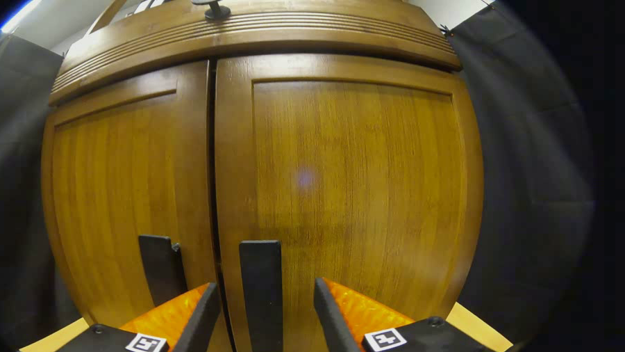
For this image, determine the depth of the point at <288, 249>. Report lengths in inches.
Approximately 7.3 in.
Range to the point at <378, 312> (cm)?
Approximately 9.4 cm.
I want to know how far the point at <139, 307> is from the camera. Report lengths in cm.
Approximately 15.7 cm.
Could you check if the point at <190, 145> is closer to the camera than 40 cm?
Yes.
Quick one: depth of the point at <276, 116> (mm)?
Approximately 182 mm.
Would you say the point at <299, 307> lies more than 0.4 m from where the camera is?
No.
